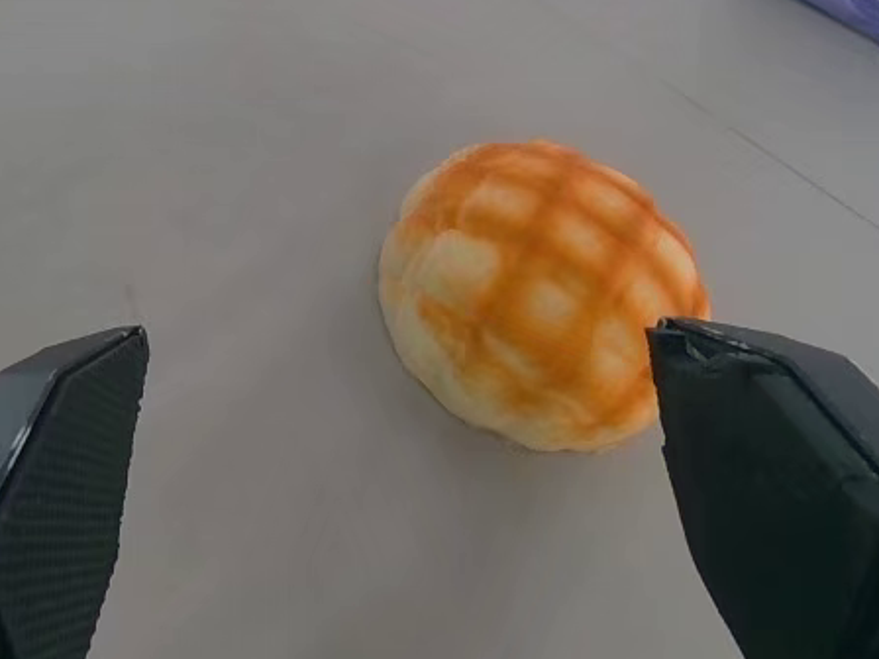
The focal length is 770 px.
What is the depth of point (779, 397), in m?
0.072
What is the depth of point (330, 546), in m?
0.170
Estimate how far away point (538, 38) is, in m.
0.323
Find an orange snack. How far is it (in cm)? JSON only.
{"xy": [528, 263], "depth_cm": 18.3}
